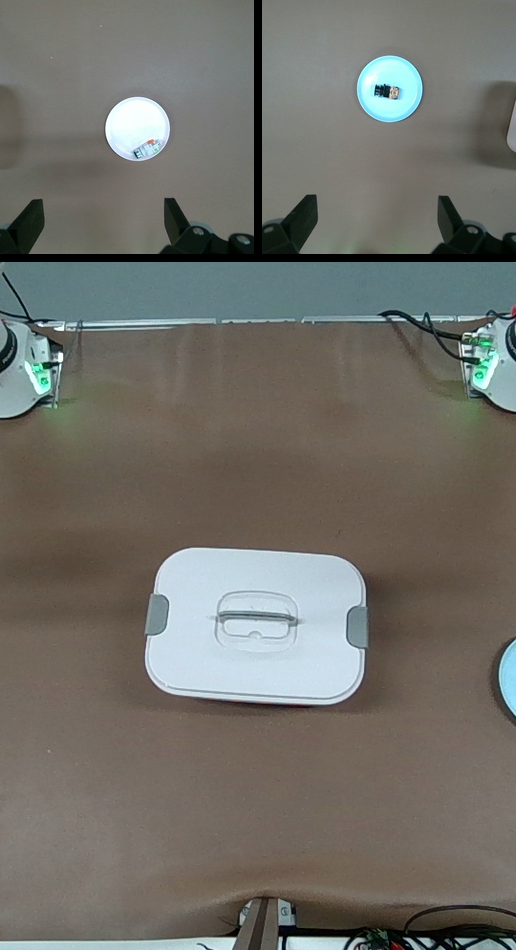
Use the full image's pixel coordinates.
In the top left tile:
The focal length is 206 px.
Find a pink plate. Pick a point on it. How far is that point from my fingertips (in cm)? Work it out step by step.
Where the fingertips would meet: at (103, 202), depth ≈ 16.4 cm
Pink plate: at (130, 119), depth ≈ 59.7 cm
Forward = object depth - fingertip depth = 59.7 - 16.4 = 43.3 cm
Right of the fingertips ≈ 4.7 cm
Down from the fingertips ≈ -8.3 cm
Total distance = sqrt(forward^2 + right^2 + down^2) = sqrt(43.3^2 + 4.7^2 + (-8.3)^2) = 44.3 cm
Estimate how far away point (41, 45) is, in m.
0.585
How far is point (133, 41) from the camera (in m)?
0.578
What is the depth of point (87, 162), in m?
0.618
